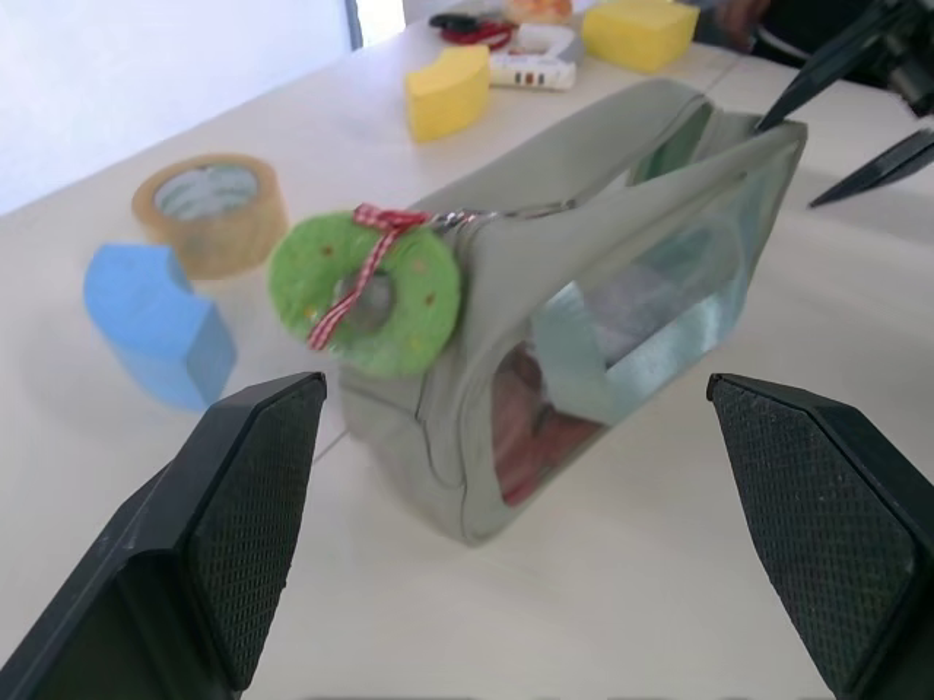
Please report the distance between the lens and the plush keychain at (365,283). Use centimeters.
about 20.6 cm

Please report the distance between the lens and the yellow sponge block at (445,94). Use centimeters.
about 53.2 cm

Check whether the width of the plush keychain at (365,283) is under 4 cm. (yes/no)
no

